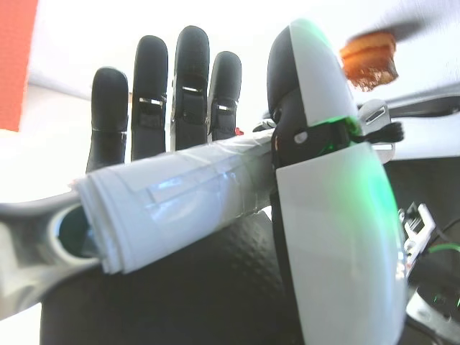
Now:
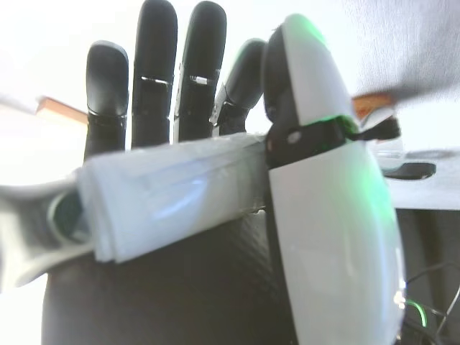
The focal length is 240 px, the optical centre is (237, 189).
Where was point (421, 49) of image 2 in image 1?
out of view
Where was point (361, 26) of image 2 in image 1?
out of view
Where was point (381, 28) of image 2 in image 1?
out of view
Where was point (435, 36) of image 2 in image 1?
out of view
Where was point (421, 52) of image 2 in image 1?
out of view
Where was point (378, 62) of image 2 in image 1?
out of view
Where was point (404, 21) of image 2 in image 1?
out of view
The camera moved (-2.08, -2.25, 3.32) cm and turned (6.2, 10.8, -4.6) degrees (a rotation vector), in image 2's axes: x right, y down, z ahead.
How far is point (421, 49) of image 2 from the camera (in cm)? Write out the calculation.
Match in image 1: out of view, so can't triangulate
Depth ≈ 13.4 cm
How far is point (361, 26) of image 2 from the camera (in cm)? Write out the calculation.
Match in image 1: out of view, so can't triangulate
Depth ≈ 12.7 cm
